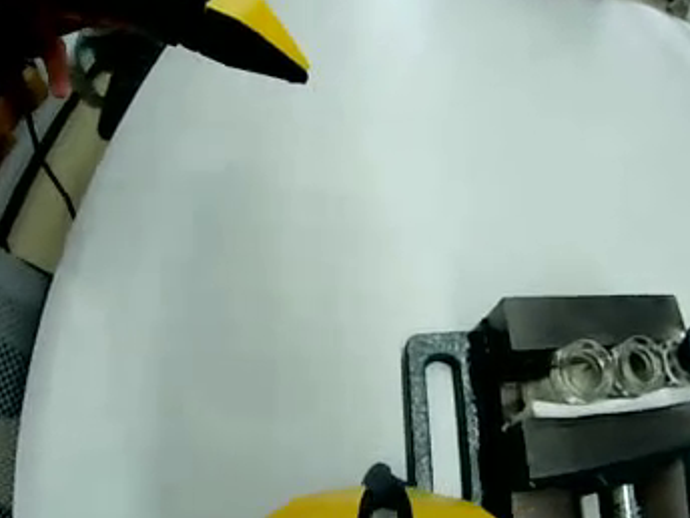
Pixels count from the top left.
I'd like the distance from the camera to the spot at column 494, row 316. (in cm) Roughly is fine. Don't use digits.
Answer: fourteen centimetres
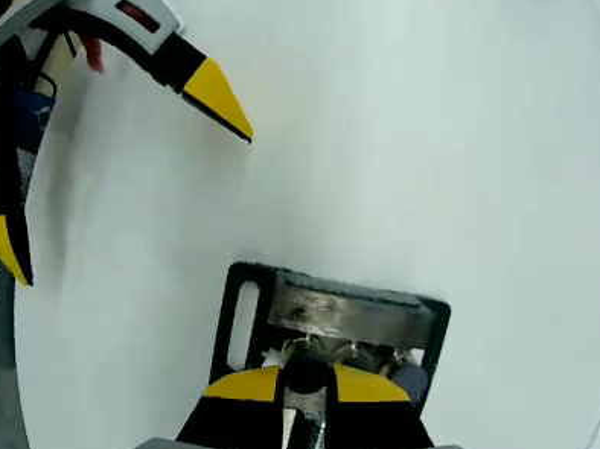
I'd like the distance from the camera to the spot at column 119, row 178. (in cm) Roughly is fine. Don't use digits.
Answer: nineteen centimetres
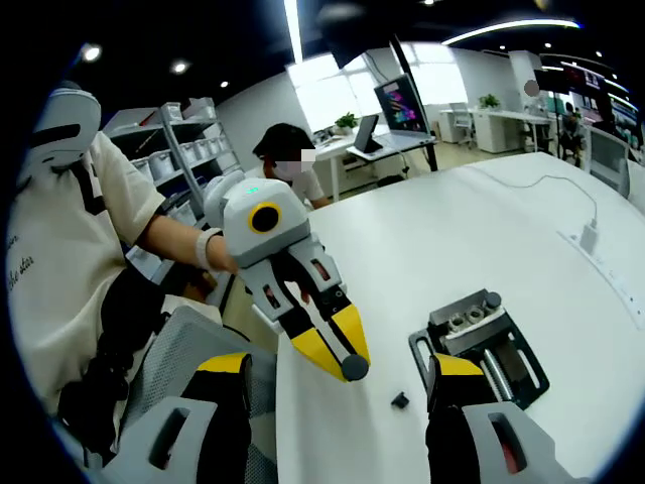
I'd like the distance from the camera to the spot at column 332, row 231. (in cm) Roughly is fine. Don't use digits.
Answer: fifty-two centimetres
